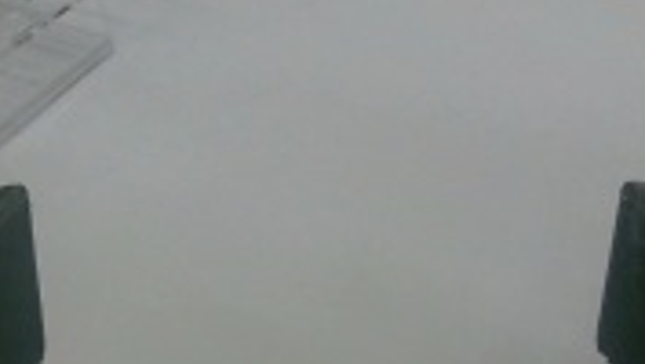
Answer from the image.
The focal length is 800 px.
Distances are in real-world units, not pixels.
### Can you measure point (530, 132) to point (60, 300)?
about 17.7 centimeters

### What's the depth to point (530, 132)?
about 29.9 centimeters

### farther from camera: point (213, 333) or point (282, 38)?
point (282, 38)

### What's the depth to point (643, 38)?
about 34.2 centimeters

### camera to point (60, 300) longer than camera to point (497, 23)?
no

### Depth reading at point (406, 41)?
about 34.9 centimeters

